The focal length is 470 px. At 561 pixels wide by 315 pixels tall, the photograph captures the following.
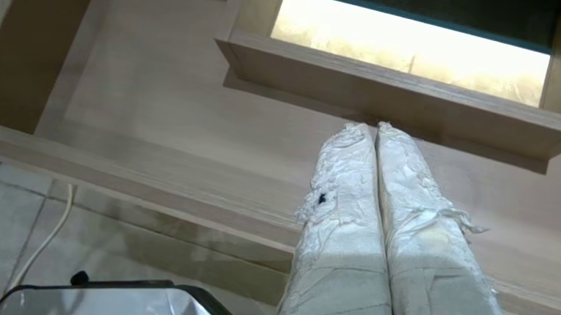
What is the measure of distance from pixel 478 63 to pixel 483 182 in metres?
0.168

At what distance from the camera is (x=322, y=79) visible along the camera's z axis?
0.550 m

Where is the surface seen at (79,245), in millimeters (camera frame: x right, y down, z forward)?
(-351, 155, 880)

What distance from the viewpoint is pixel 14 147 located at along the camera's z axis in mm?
497

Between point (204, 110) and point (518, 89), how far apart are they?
0.414 metres

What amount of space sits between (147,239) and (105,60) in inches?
13.15

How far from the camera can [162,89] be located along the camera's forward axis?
2.154 ft

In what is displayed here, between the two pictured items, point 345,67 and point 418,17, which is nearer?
point 345,67

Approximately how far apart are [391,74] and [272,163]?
0.194 meters

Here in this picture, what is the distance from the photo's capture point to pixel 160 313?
0.598 m

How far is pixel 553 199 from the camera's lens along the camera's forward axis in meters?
0.555

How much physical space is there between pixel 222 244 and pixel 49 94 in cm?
35.7

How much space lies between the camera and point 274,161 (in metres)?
0.613

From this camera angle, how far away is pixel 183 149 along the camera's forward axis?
0.634m

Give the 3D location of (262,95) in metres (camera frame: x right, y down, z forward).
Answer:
(-0.022, -0.081, 0.635)

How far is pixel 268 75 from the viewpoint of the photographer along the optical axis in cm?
59.3

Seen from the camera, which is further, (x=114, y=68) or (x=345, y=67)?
(x=114, y=68)

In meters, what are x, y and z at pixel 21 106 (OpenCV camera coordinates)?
(-0.326, -0.064, 0.645)

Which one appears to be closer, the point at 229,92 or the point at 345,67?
the point at 345,67

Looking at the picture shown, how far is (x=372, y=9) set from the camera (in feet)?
2.192

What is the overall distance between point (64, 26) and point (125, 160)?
200 millimetres
